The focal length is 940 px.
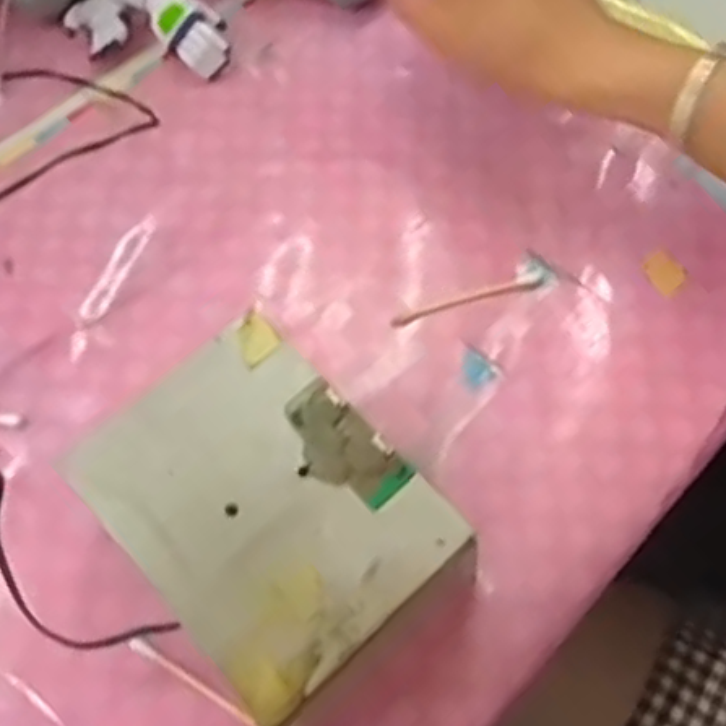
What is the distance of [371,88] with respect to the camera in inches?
19.03

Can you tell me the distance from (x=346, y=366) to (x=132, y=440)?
0.103 meters

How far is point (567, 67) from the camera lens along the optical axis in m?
0.378

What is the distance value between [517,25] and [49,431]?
261 millimetres

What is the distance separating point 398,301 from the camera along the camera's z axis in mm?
427

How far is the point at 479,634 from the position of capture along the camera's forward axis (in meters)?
0.359

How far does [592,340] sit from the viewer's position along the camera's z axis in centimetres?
40.7

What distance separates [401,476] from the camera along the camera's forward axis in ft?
1.093

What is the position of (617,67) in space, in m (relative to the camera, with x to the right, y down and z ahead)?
(0.106, -0.122, 0.373)

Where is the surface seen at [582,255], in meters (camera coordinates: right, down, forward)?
(0.103, -0.051, 0.428)

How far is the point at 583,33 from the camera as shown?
1.236 ft

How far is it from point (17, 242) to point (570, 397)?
26.9 centimetres

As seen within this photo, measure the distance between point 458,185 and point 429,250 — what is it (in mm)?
40

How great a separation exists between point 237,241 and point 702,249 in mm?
219

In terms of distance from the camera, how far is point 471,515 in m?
0.378

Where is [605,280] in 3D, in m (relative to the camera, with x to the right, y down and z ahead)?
(0.111, -0.039, 0.420)

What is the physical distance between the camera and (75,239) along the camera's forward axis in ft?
1.500

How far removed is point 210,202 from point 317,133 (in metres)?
0.066
